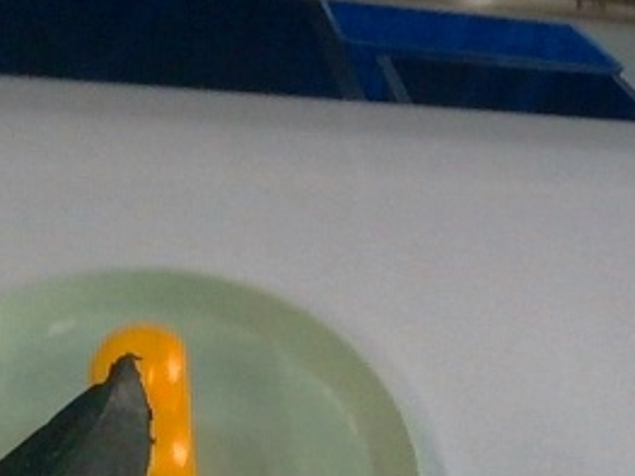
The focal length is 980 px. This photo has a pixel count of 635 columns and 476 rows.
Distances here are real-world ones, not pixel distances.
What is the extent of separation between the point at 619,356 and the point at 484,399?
76 mm

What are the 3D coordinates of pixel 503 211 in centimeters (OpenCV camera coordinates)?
(9.6, -1.3, 49.5)

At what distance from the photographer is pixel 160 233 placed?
43.9 cm

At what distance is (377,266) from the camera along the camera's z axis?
445 mm

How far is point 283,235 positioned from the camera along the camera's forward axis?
0.452m

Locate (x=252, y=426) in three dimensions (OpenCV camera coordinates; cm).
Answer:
(-2.2, 6.6, 35.2)

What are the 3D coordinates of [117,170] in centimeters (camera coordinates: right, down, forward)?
(-9.1, -3.2, 47.3)

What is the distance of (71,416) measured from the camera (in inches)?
3.69

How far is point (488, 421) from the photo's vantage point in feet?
1.251

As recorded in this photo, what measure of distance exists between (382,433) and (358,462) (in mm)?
14

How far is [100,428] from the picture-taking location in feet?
0.312

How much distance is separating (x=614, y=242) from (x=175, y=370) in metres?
0.268

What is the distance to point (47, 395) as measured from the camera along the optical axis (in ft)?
1.153

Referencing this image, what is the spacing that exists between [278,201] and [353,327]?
88 millimetres

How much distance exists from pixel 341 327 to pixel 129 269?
3.44 inches

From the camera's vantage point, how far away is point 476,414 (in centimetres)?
38.3

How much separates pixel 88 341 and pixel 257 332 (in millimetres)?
61

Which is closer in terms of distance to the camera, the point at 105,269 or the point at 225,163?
the point at 105,269

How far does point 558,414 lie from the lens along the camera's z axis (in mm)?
390
